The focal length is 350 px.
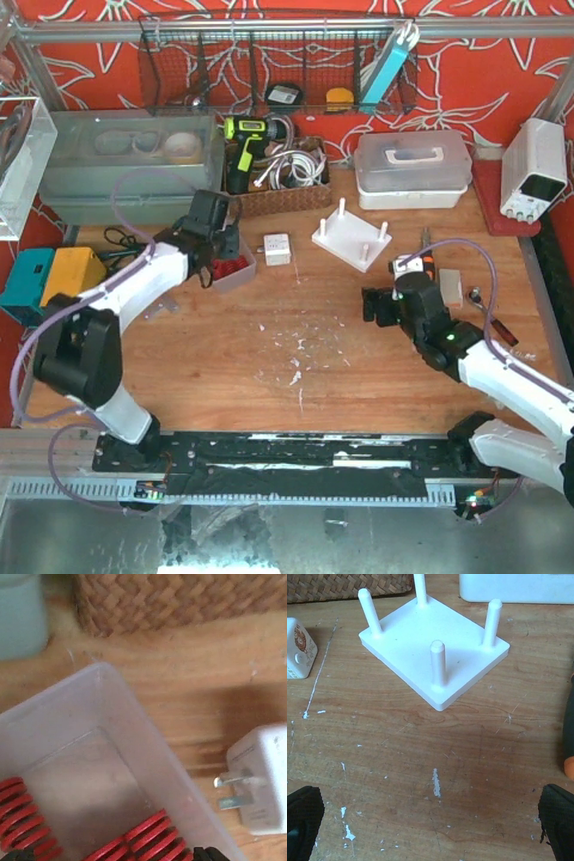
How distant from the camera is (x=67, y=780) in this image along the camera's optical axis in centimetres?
22.2

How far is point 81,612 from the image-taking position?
24.3cm

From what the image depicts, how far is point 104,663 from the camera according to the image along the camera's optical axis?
174 millimetres

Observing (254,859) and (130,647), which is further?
(130,647)

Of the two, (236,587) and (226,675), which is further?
(226,675)

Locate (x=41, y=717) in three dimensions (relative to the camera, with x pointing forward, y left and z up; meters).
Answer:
(0.180, 0.054, 0.000)

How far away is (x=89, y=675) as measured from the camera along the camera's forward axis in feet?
0.570

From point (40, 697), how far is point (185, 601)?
0.407 ft

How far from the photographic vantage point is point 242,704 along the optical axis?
25.4 centimetres

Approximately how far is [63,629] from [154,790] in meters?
0.141

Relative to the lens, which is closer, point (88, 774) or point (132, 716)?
point (132, 716)

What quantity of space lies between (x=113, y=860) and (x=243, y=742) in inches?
3.93

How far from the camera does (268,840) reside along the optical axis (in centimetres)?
22.2

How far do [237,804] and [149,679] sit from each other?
10.6cm

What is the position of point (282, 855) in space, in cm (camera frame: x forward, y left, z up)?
(22.0, -8.8, -8.7)

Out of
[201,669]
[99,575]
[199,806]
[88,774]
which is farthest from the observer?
[201,669]

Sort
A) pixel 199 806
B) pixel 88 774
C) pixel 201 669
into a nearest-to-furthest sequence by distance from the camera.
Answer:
pixel 199 806, pixel 88 774, pixel 201 669

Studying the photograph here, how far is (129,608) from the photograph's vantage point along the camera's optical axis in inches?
9.07

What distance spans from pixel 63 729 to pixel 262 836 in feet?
0.470

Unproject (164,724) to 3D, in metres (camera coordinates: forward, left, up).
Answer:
(0.243, -0.014, -0.005)

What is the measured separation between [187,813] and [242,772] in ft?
0.185

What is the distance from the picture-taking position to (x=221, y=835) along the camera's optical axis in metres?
0.150

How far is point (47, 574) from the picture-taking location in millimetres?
277
